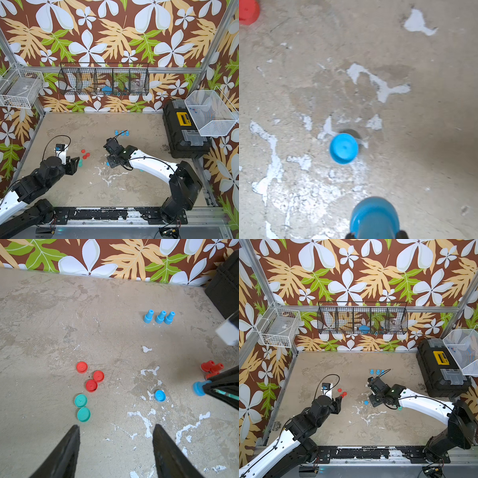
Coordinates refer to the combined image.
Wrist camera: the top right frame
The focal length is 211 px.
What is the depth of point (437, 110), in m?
0.20
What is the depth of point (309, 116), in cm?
19.9
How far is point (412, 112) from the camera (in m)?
0.20
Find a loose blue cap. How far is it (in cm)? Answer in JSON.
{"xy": [344, 147], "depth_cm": 19.5}
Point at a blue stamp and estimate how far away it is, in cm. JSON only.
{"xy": [373, 219], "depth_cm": 9.9}
